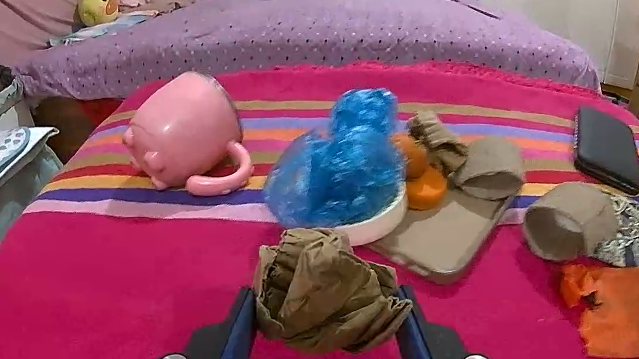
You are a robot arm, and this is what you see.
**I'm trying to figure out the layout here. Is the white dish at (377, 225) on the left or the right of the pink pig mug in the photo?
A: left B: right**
B

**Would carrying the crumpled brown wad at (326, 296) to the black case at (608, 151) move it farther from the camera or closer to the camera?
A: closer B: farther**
B

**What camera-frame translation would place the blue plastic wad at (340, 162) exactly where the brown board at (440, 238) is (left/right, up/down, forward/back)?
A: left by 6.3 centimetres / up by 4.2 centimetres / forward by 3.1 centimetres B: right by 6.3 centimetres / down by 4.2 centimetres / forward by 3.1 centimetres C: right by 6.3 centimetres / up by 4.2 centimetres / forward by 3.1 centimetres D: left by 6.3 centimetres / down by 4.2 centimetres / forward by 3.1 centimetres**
B

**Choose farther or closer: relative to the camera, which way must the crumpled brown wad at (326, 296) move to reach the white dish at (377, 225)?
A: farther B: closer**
A

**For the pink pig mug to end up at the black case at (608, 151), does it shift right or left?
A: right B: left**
A

